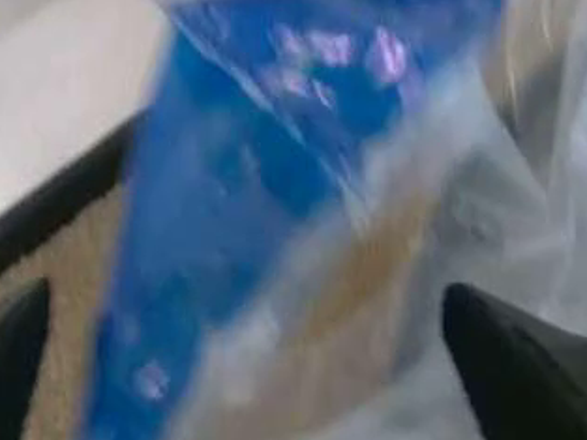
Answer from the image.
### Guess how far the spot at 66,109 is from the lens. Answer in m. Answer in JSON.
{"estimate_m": 0.432}

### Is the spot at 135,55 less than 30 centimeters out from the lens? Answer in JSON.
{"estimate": false}

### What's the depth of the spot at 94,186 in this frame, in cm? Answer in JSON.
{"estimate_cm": 50.7}

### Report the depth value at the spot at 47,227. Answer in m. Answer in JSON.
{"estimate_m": 0.488}

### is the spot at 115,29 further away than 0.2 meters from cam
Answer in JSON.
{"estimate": true}

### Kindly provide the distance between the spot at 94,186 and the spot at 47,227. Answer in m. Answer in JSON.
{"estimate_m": 0.048}

